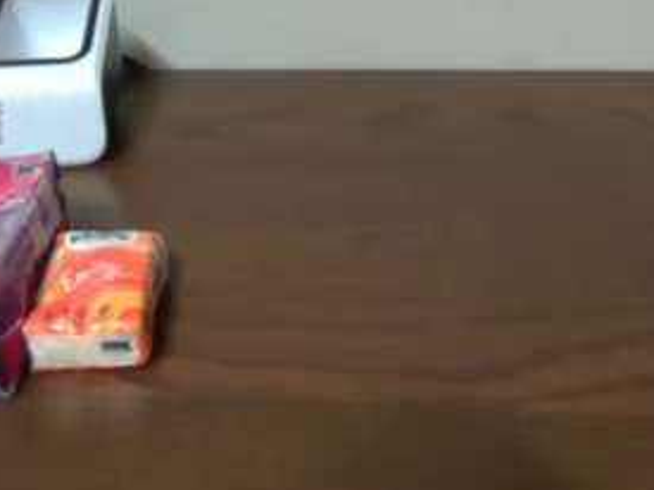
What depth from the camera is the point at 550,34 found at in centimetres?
57.8

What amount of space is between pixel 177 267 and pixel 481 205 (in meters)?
0.175

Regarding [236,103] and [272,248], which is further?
[236,103]

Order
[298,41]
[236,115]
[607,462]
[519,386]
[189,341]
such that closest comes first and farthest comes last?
[607,462], [519,386], [189,341], [236,115], [298,41]

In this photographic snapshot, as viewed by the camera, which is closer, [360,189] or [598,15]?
[360,189]

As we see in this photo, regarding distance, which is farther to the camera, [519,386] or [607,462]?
[519,386]

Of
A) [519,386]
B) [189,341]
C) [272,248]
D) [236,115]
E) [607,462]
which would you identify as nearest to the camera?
[607,462]

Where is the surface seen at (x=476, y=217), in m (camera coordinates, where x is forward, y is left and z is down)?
(0.433, -0.083, -0.016)

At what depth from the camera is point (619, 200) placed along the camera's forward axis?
0.444 meters

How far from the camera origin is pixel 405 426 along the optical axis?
0.313m

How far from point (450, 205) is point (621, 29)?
0.790 feet

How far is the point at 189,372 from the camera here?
0.338 m

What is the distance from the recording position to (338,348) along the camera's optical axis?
1.148 feet

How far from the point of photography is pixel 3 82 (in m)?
0.450

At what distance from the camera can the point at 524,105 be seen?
1.797 feet

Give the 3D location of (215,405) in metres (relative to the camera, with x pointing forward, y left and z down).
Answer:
(0.323, 0.046, 0.066)

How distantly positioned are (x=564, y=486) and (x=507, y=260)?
0.137m

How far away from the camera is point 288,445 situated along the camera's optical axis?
0.306 m

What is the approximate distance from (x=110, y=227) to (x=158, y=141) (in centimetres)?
10.2

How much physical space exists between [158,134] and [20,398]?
0.784ft

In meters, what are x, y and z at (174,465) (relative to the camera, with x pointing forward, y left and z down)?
(0.299, 0.058, 0.084)

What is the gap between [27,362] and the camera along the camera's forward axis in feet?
1.078

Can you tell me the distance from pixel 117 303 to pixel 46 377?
4.7 cm
